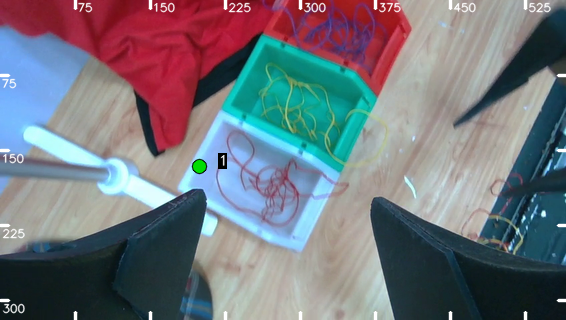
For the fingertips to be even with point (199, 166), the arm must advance 16 cm.
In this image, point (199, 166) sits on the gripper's left.
